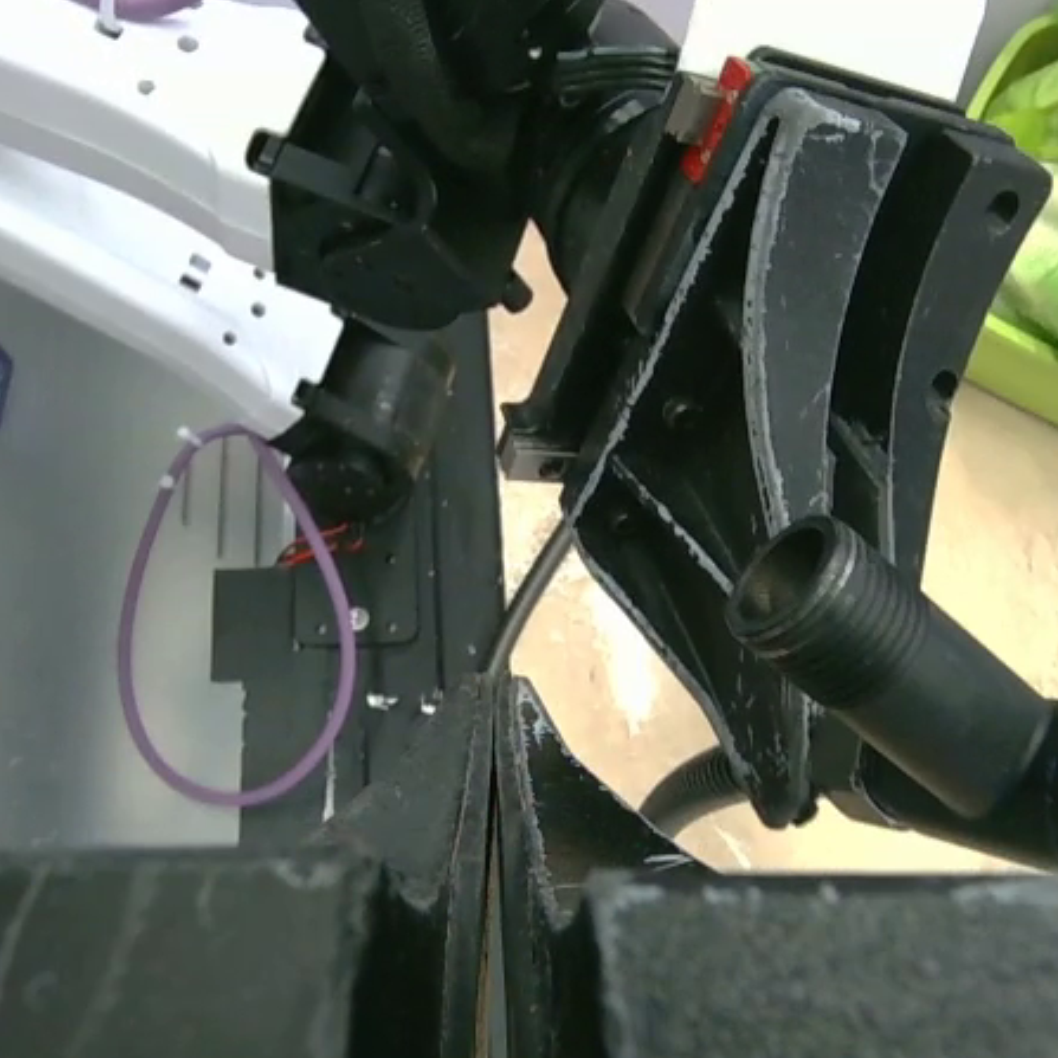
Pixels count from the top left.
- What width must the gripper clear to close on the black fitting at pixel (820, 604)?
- approx. 1.9 cm
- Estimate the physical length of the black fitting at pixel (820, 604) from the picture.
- approx. 4.3 cm
